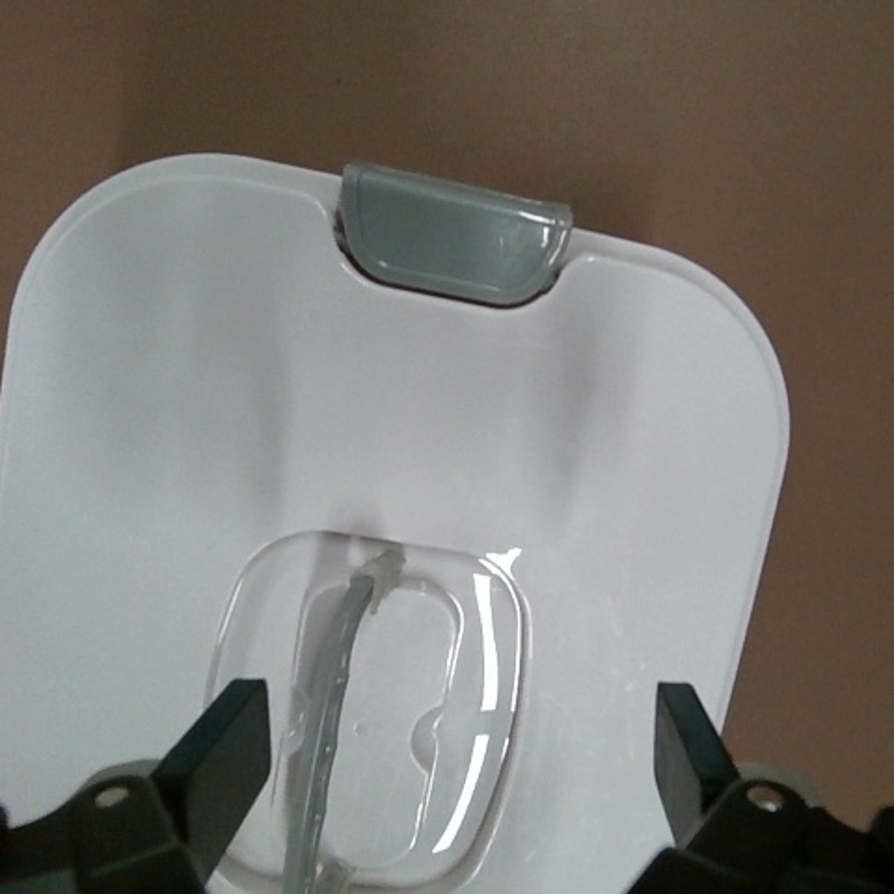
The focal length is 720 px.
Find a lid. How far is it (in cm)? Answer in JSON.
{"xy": [243, 418], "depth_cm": 20.8}
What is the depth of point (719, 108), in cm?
36.1
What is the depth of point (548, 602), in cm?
22.7
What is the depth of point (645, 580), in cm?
22.8
